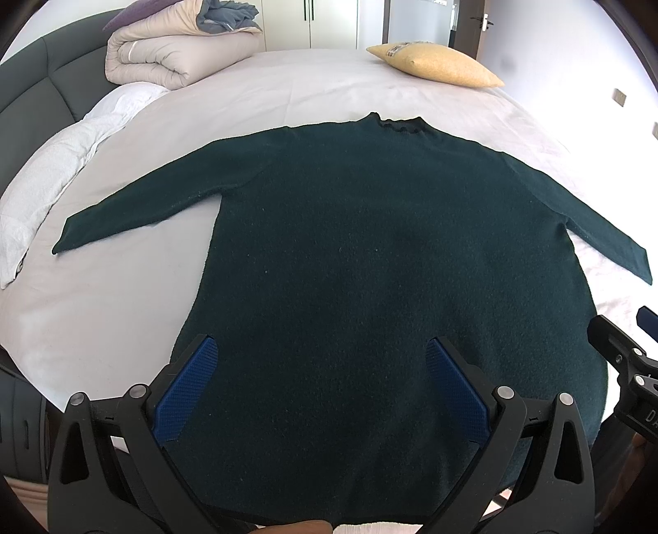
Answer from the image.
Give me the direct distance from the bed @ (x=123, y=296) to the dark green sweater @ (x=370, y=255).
I get 33.5 centimeters.
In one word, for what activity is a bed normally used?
Sleeping
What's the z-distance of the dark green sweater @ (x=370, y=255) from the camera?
Approximately 27.3 centimeters.
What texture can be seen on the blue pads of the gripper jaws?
The blue pads have a ridged texture.
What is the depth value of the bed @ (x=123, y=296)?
Somewhere near 27.6 centimeters.
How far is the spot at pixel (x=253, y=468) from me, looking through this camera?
It's 15.6 centimeters away.
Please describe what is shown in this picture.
A dark green long-sleeved garment is spread out on a bed with a pale sheet, with black gripper jaws bearing blue pads in the foreground and folded bedding and a yellow pillow in the background.
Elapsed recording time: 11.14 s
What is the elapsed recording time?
The elapsed recording time is 11.14 s.
